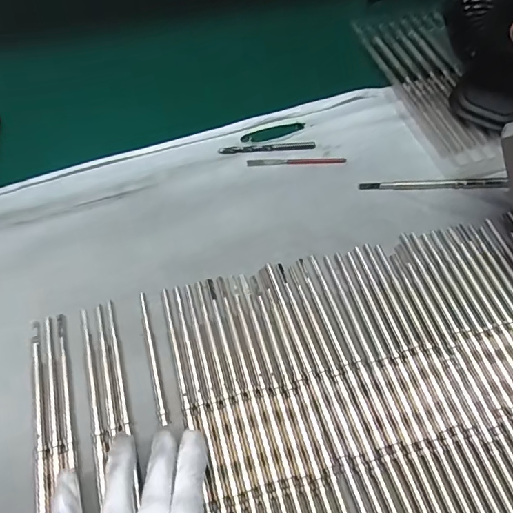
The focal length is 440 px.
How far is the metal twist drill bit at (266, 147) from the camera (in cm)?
48.8
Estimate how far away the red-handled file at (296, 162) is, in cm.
48.1
